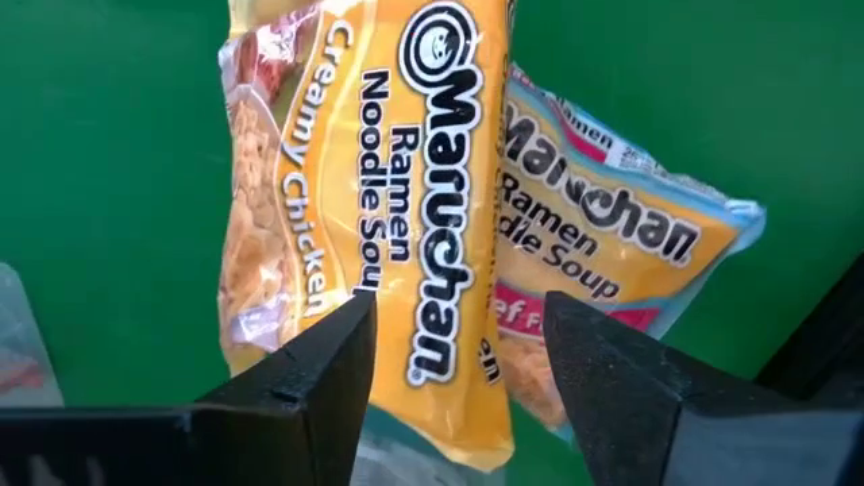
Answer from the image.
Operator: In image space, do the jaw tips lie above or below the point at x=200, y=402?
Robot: Above.
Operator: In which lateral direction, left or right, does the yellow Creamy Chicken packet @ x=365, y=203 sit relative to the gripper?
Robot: Left.
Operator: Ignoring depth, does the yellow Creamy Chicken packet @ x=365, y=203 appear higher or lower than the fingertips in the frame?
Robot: Higher.
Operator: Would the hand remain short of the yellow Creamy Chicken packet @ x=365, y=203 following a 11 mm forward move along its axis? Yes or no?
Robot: Yes.
